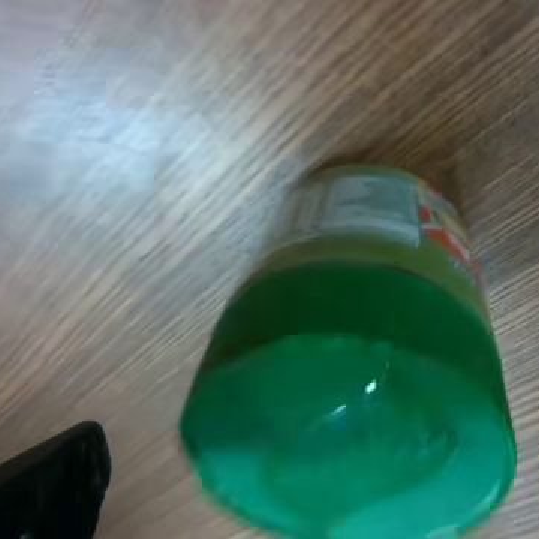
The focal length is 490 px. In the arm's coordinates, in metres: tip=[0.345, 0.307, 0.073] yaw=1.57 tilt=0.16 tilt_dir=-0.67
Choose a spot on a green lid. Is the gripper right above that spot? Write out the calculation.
Green lid: pixel (361, 373)
Where the gripper would land: (340, 446)
Gap right in the picture ~ 0.004 m
Gap up in the picture ~ 0.022 m
Picture right, in the arm's axes = (cos(yaw), sin(yaw)) = (cos(1.57), sin(1.57)) = (0.001, 1.000)
Picture up, in the arm's axes = (-sin(yaw), cos(yaw)) = (-1.000, 0.001)
Move = gap right * picture right + gap up * picture up = 0.004 * (0.001, 1.000) + 0.022 * (-1.000, 0.001) = (-0.022, 0.004) m
Goal = tip + move = (0.345, 0.307) + (-0.022, 0.004) = (0.323, 0.311) m
Distance to move = sqrt((-0.022)**2 + 0.004**2) = 0.022 m
Lined up (within 0.02 m)? 0.022 >= 0.02, so no
